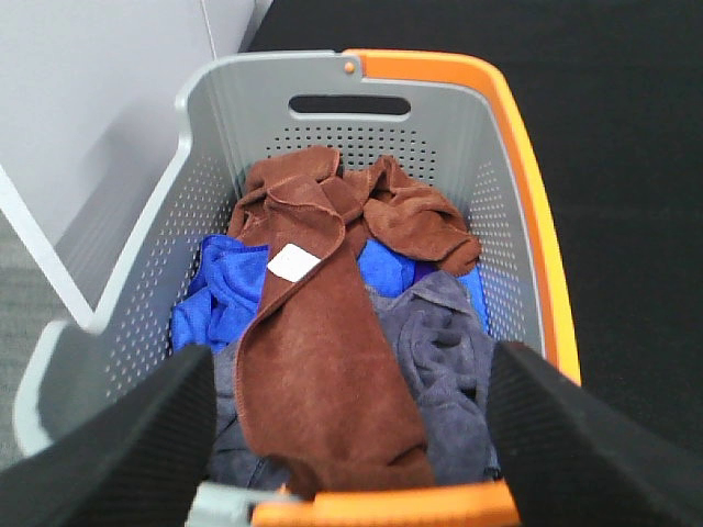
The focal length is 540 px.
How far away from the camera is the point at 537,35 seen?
2.815ft

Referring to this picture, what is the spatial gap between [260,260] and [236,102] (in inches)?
5.92

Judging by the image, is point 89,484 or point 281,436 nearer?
point 89,484

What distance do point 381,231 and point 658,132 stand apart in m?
0.417

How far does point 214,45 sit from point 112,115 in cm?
27.0

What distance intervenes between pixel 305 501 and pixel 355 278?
21.0 cm

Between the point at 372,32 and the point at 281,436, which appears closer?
the point at 281,436

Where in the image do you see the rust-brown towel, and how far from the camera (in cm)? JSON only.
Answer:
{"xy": [324, 328], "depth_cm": 37.2}

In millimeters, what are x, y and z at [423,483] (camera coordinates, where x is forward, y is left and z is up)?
(288, -39, -129)

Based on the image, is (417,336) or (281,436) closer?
(281,436)

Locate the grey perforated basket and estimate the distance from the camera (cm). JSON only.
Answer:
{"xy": [219, 120], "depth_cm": 49.1}

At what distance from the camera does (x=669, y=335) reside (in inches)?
18.82

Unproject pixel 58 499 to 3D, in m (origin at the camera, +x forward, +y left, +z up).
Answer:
(0.064, 0.034, -0.030)

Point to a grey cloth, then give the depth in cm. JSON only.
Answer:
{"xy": [446, 352], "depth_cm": 39.2}

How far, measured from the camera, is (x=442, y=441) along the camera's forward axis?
1.083 feet

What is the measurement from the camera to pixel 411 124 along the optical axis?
1.676 ft

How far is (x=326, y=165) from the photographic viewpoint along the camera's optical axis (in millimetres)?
518

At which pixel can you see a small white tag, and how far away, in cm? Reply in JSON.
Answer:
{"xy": [293, 264], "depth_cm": 40.8}

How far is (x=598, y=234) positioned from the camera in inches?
22.15

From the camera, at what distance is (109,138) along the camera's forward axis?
54.7cm

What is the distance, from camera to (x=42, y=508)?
0.061 metres

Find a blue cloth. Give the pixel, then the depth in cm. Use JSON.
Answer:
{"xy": [225, 291], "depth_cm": 43.3}
